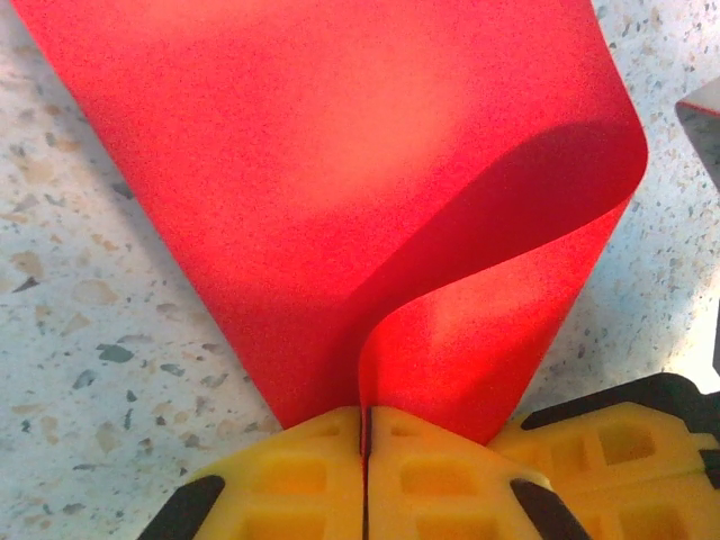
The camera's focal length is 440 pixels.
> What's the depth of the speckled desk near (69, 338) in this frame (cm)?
6.7 centimeters.
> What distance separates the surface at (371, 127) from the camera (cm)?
8.0 centimeters.
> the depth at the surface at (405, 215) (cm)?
8.7 centimeters.
